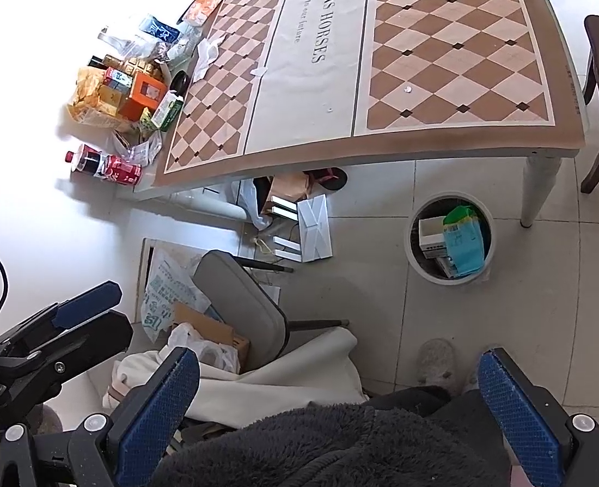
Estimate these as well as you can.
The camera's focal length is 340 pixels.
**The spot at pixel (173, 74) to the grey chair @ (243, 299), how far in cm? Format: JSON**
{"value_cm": 70.7}

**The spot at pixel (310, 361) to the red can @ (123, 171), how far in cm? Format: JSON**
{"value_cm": 75.7}

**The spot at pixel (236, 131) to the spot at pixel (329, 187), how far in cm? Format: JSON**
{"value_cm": 77.5}

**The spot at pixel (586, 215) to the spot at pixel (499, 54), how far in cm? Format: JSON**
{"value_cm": 78.9}

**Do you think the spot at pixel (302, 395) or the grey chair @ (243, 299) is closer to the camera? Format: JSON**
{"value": "spot at pixel (302, 395)"}

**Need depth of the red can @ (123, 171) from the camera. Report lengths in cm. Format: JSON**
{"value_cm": 82.3}

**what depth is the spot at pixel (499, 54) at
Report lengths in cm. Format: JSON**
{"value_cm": 37.4}

